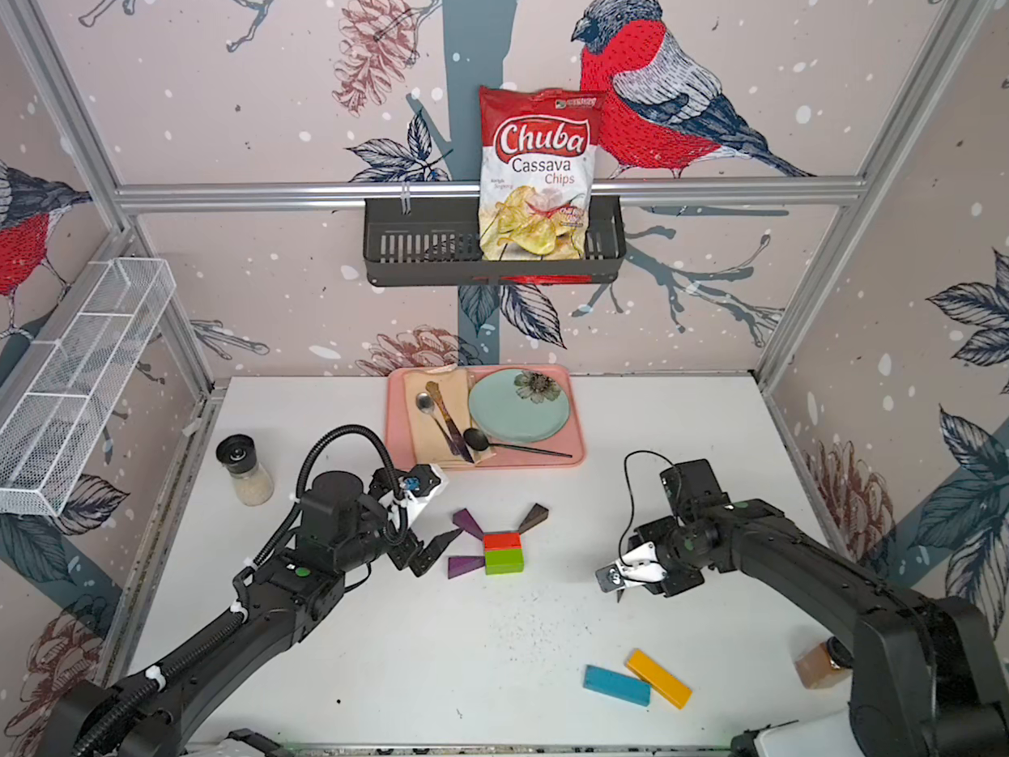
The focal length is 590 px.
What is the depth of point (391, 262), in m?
0.945
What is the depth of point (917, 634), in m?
0.475
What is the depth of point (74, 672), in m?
0.863
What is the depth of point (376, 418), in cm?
116.9
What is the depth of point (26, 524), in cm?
78.0
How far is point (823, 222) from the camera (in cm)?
100.4
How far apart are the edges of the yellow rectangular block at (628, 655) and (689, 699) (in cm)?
9.6
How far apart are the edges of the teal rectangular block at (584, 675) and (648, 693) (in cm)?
9.3
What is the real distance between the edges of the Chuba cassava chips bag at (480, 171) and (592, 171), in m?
0.163
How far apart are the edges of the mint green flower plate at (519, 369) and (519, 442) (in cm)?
17.3
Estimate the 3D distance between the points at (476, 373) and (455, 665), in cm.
58.9
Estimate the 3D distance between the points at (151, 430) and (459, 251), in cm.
69.8
